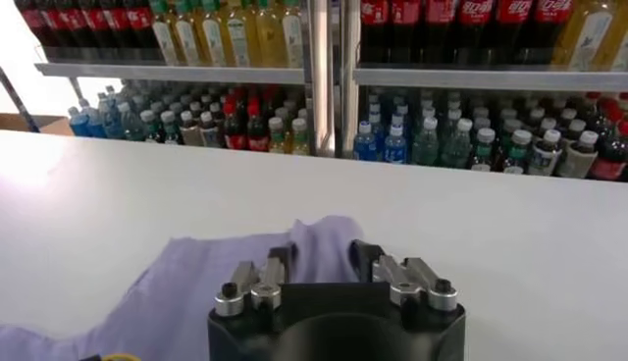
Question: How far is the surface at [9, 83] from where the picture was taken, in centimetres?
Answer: Roughly 96.7 cm from the viewpoint.

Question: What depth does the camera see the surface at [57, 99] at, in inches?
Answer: 75.4 in or so.

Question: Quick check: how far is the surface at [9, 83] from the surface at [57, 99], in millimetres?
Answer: Roughly 1155 mm.

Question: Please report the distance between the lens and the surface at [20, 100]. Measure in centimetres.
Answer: Approximately 99.9 cm.

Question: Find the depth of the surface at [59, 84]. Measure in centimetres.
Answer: Its depth is about 190.3 cm.

